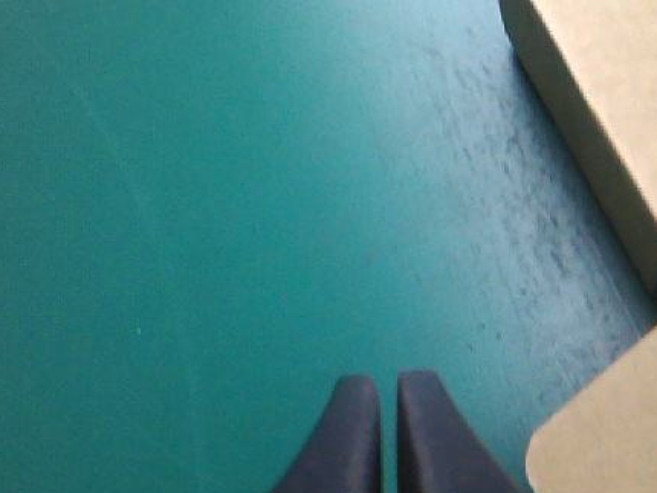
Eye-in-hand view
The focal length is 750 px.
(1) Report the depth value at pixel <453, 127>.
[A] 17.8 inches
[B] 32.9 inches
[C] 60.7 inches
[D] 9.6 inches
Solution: A
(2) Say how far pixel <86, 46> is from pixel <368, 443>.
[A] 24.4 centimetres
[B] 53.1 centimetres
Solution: B
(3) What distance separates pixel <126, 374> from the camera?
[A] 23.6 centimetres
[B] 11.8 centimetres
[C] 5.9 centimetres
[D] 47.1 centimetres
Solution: D
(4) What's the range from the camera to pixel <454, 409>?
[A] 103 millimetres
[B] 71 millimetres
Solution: A
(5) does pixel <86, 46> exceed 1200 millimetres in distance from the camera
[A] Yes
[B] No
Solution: B
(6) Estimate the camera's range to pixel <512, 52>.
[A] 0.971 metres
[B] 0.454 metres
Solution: B
